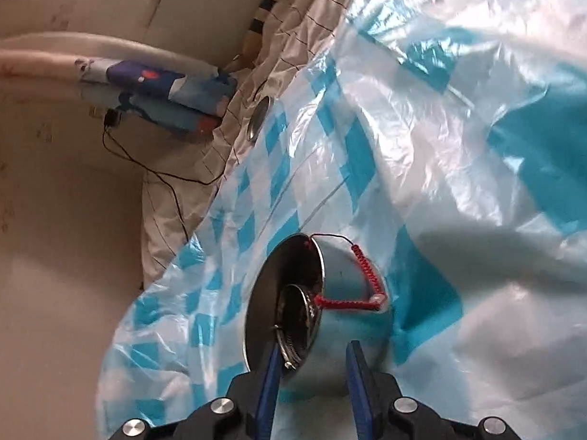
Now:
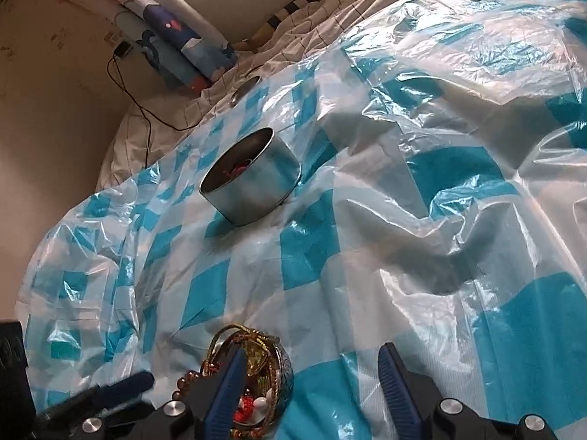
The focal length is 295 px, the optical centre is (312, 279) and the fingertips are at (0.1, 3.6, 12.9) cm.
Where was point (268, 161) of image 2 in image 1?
[339, 311]
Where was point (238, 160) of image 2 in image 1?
[284, 274]
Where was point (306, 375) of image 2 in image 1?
out of view
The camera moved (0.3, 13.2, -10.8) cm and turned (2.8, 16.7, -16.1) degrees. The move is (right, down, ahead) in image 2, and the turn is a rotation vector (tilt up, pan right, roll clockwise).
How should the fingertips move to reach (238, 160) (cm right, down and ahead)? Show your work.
Same point in image 1: (284, 274)
Lens distortion: too large to triangulate
Depth by eye ≈ 30.5 cm
Right of the camera ≈ -8.4 cm
Down from the camera ≈ -13.3 cm
Offset = (right, down, depth) - fingertips = (-8.4, -13.3, 30.5) - (0.1, 3.6, 12.9) = (-8.5, -16.9, 17.6) cm
Between the fingers? no
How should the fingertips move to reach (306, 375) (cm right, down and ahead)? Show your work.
Same point in image 1: out of view, so can't triangulate
Depth by eye ≈ 15.0 cm
Right of the camera ≈ -0.3 cm
Down from the camera ≈ 5.1 cm
Offset = (right, down, depth) - fingertips = (-0.3, 5.1, 15.0) - (0.1, 3.6, 12.9) = (-0.4, 1.5, 2.1) cm
Between the fingers? no
